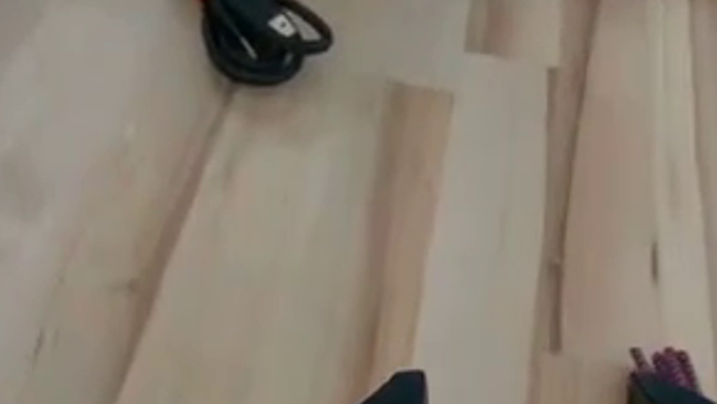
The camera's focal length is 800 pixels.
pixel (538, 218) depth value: 32 centimeters
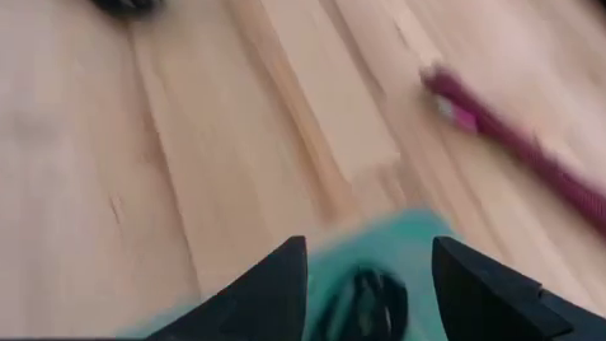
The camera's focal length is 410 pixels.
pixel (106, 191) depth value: 23 centimeters
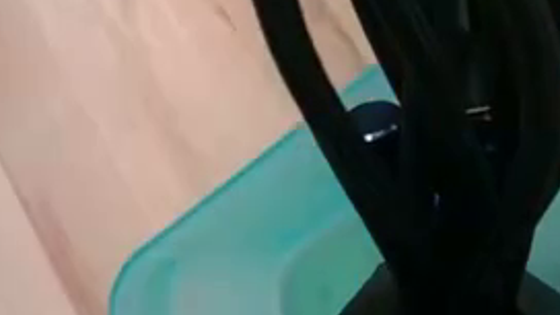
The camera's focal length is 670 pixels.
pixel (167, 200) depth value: 24 centimeters
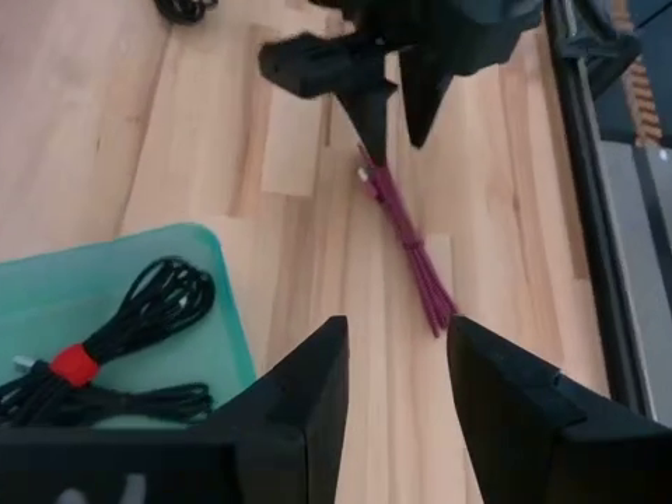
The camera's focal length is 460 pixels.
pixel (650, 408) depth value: 34 centimeters
